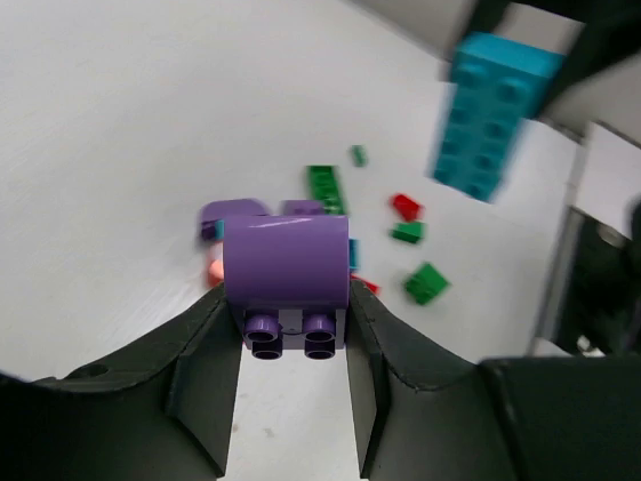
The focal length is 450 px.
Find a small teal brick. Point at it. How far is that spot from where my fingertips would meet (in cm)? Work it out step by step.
Where the fingertips would meet: pixel (291, 287), depth ≈ 14.9 cm
Small teal brick: pixel (501, 74), depth ≈ 16.2 cm
Ahead = object depth - fingertip depth = 16.2 - 14.9 = 1.3 cm
Right of the fingertips ≈ 7.6 cm
Down from the fingertips ≈ -7.6 cm
Straight-line distance = √(ahead² + right² + down²) = √(1.3² + 7.6² + (-7.6)²) = 10.8 cm
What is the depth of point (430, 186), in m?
0.519
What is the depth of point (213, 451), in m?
0.102
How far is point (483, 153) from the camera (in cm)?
18.7
